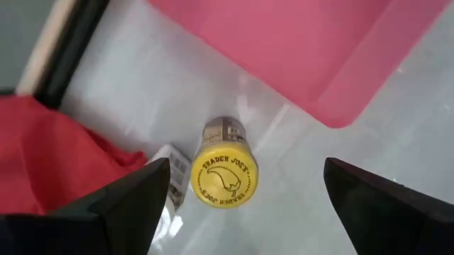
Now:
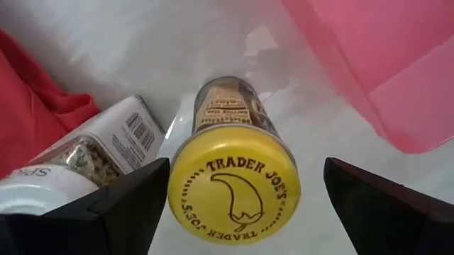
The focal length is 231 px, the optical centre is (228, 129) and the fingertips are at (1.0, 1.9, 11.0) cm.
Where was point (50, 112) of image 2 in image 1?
[122, 167]
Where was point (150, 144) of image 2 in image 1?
[184, 169]
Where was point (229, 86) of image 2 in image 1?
[216, 124]
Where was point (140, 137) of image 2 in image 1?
[178, 166]
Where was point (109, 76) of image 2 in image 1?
[149, 136]
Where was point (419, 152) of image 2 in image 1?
[346, 125]
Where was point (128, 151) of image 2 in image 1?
[173, 175]
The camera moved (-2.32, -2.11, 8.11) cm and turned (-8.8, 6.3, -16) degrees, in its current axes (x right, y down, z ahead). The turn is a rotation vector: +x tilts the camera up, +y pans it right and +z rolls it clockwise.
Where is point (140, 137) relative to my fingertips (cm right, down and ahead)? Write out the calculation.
In image 1: (178, 166)
Lens distortion: small
Corrected for the turn = (178, 166) rotated by (8.8, -6.3, 16) degrees = (148, 112)
Parallax in y = 112 - 137 = -25 px
Pixels from centre = 112 - 129 = -17 px
Depth = (focal length * move down - pixels from centre * move ahead) / parallax = (231 * (-2.11) - (-17) * 8.11) / (-25) = (-487.41 - (-137.87)) / (-25) = -349.54 / (-25) = 14.0 cm
Right of the camera = (x - centre x) * depth / focal length = (140 - 228) * 14.0 / 231 = -5.3 cm
Down from the camera = (y - centre y) * depth / focal length = (137 - 129) * 14.0 / 231 = 0.5 cm
Offset = (right, down, depth) - fingertips = (-5.3, 0.5, 14.0) - (1.0, 1.9, 11.0) = (-6.3, -1.4, 3.0) cm
Is that point where the fingertips would close? no
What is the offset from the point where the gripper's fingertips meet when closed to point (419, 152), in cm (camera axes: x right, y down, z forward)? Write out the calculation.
In image 1: (346, 125)
Lens distortion: small
Corrected for the turn = (346, 125) rotated by (8.8, -6.3, 16) degrees = (318, 119)
Parallax in x = 318 - 419 = -101 px
Pixels from centre = 318 - 228 = 90 px
Depth = (focal length * move right - pixels from centre * move ahead) / parallax = (231 * (-2.32) - 90 * 8.11) / (-101) = (-535.92 - 729.9) / (-101) = -1265.82 / (-101) = 12.5 cm
Right of the camera: about 10.5 cm
Down from the camera: about 1.3 cm
Offset = (right, down, depth) - fingertips = (10.5, 1.3, 12.5) - (1.0, 1.9, 11.0) = (9.5, -0.6, 1.5) cm
Is that point where the fingertips would close? no
